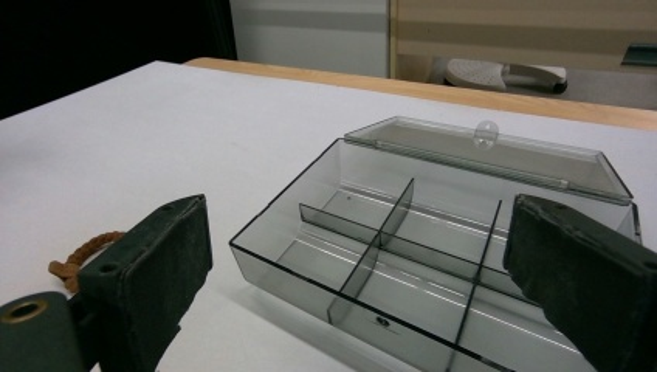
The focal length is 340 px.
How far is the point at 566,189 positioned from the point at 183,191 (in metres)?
0.287

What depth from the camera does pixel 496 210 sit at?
222mm

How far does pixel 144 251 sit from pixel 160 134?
37.6cm

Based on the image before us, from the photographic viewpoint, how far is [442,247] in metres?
0.219

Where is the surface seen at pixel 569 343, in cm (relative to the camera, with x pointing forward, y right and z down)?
(16.4, 11.9, 7.7)

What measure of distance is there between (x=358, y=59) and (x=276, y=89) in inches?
47.63

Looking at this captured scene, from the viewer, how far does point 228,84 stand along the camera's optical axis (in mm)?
508

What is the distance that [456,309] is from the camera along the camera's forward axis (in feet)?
0.604

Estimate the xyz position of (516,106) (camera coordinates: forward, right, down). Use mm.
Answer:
(410, 231, -97)

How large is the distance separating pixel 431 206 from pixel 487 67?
190.9 centimetres

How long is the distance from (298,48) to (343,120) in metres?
1.447

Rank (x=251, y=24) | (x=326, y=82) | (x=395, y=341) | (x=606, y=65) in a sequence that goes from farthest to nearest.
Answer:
(x=251, y=24) → (x=606, y=65) → (x=326, y=82) → (x=395, y=341)

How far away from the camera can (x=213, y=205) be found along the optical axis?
0.919ft

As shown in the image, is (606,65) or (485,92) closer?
(485,92)

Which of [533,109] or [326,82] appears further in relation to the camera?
[326,82]

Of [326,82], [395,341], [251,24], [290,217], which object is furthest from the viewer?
[251,24]

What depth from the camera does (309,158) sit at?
32.2 centimetres

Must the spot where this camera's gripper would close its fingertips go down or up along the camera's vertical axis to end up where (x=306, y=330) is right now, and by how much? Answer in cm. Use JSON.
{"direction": "down", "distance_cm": 7.3}

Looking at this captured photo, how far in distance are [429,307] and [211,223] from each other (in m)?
0.169

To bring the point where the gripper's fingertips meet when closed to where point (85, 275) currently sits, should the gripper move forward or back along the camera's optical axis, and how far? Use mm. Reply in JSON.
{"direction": "back", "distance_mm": 55}

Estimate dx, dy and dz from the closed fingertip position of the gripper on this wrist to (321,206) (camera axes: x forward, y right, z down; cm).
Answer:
(14.7, -1.4, 1.0)

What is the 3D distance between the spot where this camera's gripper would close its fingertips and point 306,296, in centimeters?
8.3

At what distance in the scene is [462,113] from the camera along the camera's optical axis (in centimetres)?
36.8

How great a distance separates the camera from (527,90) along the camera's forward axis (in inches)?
71.20

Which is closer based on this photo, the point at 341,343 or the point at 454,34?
the point at 341,343

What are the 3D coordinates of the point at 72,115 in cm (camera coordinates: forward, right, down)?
(47.3, -36.2, -9.9)

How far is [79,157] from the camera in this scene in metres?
0.371
